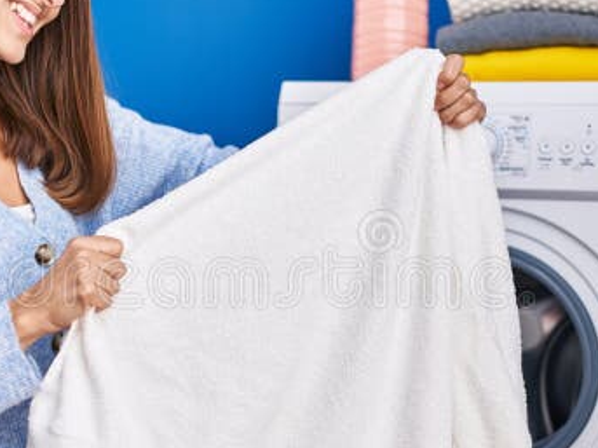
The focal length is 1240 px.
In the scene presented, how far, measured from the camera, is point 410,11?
6.94 ft

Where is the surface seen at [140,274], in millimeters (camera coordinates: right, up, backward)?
(-155, -49, -1204)

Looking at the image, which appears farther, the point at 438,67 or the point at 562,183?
the point at 562,183

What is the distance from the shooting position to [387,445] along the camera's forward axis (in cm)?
124

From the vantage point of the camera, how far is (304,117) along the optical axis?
4.26ft

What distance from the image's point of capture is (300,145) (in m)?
1.28

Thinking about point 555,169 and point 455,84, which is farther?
point 555,169

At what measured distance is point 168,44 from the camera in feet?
8.87

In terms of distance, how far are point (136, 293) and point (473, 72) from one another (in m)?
0.85

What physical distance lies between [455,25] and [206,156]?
21.5 inches

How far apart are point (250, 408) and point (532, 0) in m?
0.91

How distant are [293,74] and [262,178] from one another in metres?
1.34

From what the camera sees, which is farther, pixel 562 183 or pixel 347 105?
pixel 562 183

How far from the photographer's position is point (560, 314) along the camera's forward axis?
1.87m

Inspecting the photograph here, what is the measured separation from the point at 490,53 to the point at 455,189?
0.60 metres

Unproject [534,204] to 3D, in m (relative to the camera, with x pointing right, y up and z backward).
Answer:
(0.33, 0.03, -1.77)

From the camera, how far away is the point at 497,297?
52.0 inches

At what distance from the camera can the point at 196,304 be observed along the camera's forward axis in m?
1.22

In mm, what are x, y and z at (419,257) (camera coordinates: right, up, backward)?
(125, -35, -1293)

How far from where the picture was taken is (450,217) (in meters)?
1.33

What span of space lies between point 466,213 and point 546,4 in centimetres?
64
